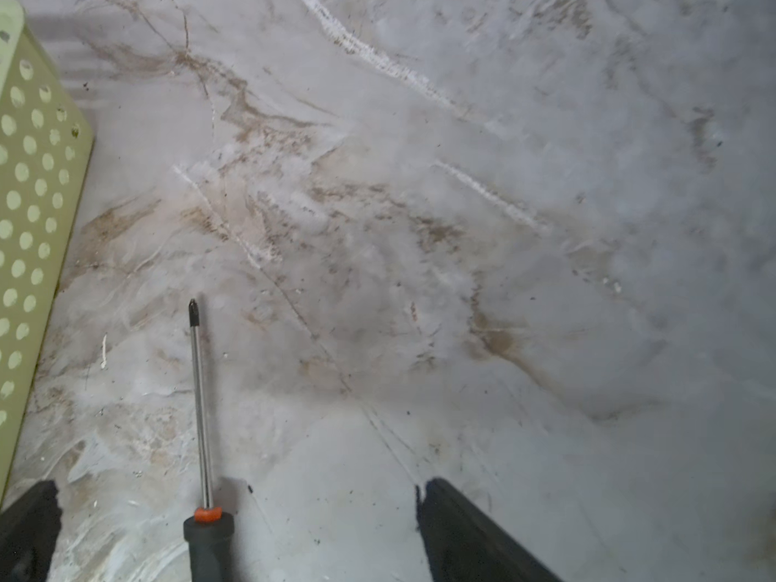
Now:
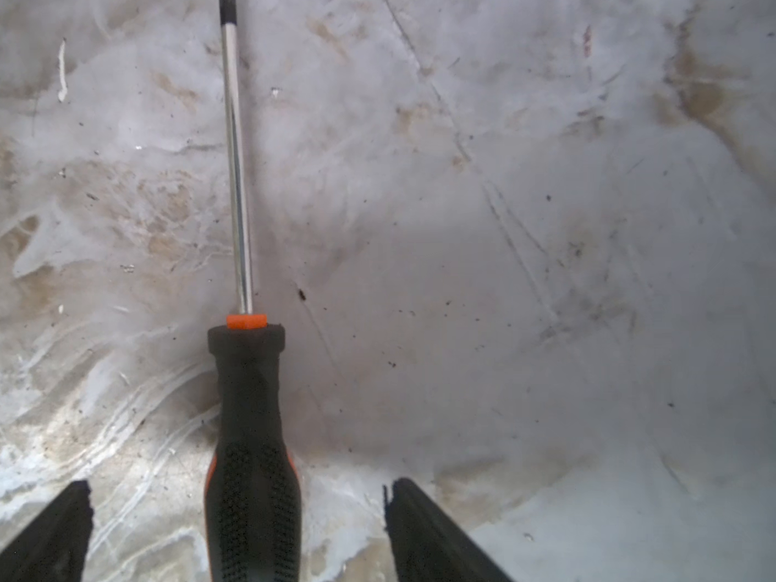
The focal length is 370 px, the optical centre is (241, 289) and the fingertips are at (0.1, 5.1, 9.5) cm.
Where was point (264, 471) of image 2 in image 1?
out of view
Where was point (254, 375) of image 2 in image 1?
[213, 555]
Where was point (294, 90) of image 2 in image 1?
[237, 353]
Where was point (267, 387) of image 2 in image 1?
[222, 565]
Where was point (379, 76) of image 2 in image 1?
[287, 341]
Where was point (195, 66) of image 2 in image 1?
[178, 343]
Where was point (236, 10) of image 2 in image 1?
[198, 314]
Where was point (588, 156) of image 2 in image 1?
[429, 383]
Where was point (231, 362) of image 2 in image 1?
[197, 545]
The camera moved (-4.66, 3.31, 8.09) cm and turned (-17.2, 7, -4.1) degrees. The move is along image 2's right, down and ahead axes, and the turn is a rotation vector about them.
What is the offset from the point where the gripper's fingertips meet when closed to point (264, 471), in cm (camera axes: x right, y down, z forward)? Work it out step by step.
In image 1: out of view, so can't triangulate
Depth by eye ≈ 10.8 cm
Right of the camera ≈ 0.7 cm
Down from the camera ≈ 5.0 cm
Offset = (right, down, depth) - fingertips = (0.7, 5.0, 10.8) - (0.1, 5.1, 9.5) = (0.6, -0.1, 1.3) cm
Would closing now pinch that exact spot? maybe
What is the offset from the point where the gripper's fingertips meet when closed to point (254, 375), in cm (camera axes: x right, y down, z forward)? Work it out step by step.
In image 1: (213, 555)
Lens distortion: small
With the camera's turn undone = (213, 555) rotated by (17.2, -7, 4.1) degrees = (161, 412)
Parallax in x = 161 - 254 = -93 px
Pixels from centre = 161 - 241 = -80 px
Depth = (focal length * move right - pixels from centre * move ahead) / parallax = (370 * (-4.66) - (-80) * 8.09) / (-93) = (-1724.2 - (-647.2)) / (-93) = -1077 / (-93) = 11.6 cm
Right of the camera ≈ 0.4 cm
Down from the camera ≈ 2.5 cm
Offset = (right, down, depth) - fingertips = (0.4, 2.5, 11.6) - (0.1, 5.1, 9.5) = (0.3, -2.6, 2.1) cm
Would closing now pinch that exact spot? no
